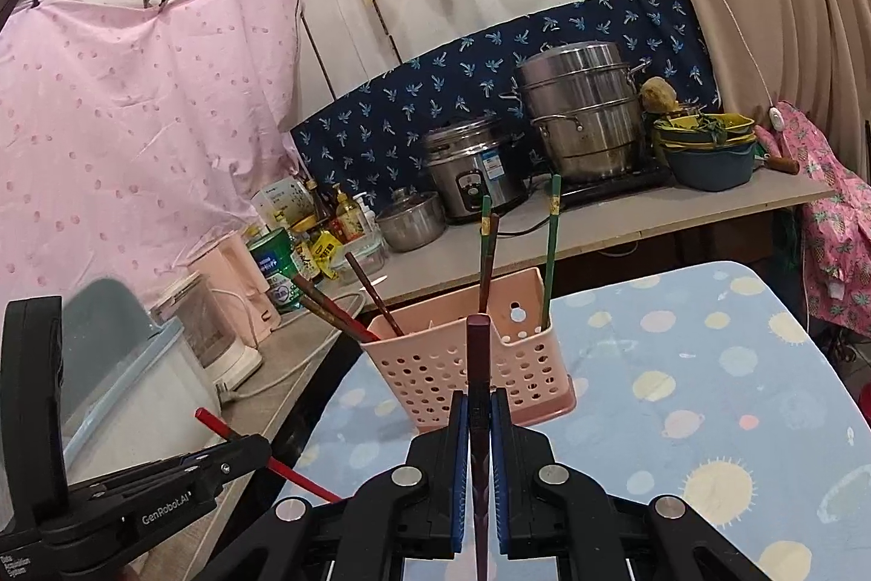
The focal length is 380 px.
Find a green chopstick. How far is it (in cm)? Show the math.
Location: (557, 181)
Edge pixels: (544, 330), (557, 174)
Size in the image = √((557 − 544)² + (330 − 174)²) = 157 px
Physical size ≈ 15.0 cm
Distance from the camera = focal length × physical size / size in the image = 380 × 15.0 / 157 = 36.3 cm
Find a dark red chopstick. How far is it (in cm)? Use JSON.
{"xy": [204, 416], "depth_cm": 16.0}
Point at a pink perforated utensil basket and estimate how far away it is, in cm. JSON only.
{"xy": [423, 364], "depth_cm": 35.6}
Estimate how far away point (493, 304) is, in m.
0.386
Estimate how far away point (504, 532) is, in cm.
6.4
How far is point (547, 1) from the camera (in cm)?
91.8
